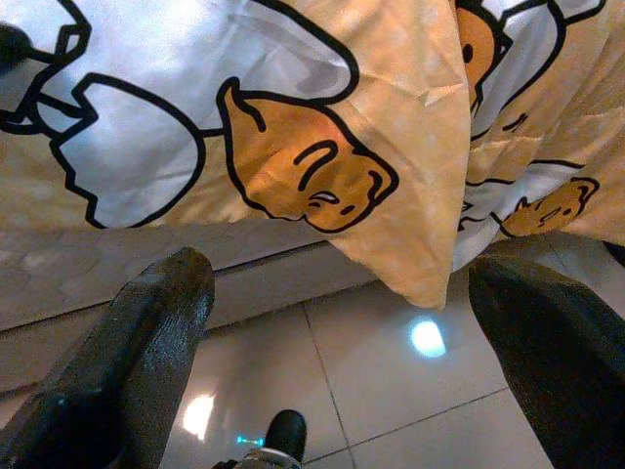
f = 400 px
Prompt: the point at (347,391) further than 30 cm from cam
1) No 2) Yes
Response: 2) Yes

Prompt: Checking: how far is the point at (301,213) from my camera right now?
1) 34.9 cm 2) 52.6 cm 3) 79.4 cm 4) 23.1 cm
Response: 1) 34.9 cm

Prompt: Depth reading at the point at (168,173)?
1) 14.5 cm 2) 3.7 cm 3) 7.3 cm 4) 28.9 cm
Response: 4) 28.9 cm

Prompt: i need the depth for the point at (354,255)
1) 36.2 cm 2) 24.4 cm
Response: 1) 36.2 cm

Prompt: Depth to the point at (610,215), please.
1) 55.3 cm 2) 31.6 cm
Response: 1) 55.3 cm

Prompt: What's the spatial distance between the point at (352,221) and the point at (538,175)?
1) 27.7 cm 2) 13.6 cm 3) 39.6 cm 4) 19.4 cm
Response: 1) 27.7 cm

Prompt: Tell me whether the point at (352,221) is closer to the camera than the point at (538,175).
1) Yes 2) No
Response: 1) Yes

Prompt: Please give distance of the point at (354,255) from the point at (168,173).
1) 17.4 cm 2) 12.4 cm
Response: 1) 17.4 cm

